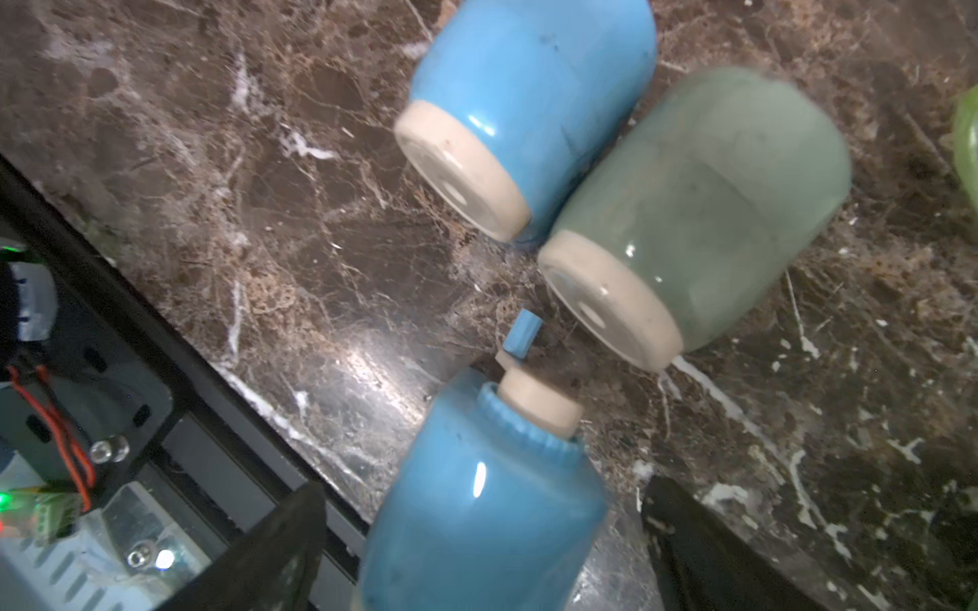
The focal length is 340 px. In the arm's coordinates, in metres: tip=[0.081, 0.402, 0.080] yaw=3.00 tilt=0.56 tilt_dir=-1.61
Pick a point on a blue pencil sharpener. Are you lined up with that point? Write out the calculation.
Blue pencil sharpener: pixel (524, 334)
Going straight down, the gripper lands at: (489, 499)
Offset right in the picture ≈ 0.011 m
Offset up in the picture ≈ 0.043 m
Picture right, in the arm's axes = (cos(yaw), sin(yaw)) = (cos(3.00), sin(3.00)) = (-0.990, 0.141)
Picture up, in the arm's axes = (-sin(yaw), cos(yaw)) = (-0.141, -0.990)
Move = offset right * picture right + offset up * picture up = 0.011 * (-0.990, 0.141) + 0.043 * (-0.141, -0.990) = (-0.017, -0.041) m
Target = tip + move = (0.081, 0.402) + (-0.017, -0.041) = (0.064, 0.361) m
Distance to move = sqrt((-0.017)^2 + (-0.041)^2) = 0.044 m
Lined up (within 0.02 m)? 0.044 >= 0.02, so no
